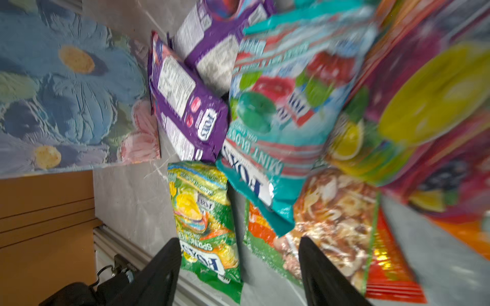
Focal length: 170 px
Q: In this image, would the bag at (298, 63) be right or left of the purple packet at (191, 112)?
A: right
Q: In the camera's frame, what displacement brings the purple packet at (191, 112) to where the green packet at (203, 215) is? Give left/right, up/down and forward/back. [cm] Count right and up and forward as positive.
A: 1.3, -12.0, 0.4
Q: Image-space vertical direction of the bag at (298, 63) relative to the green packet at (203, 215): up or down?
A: up
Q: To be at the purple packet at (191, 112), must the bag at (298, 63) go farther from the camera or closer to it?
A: farther
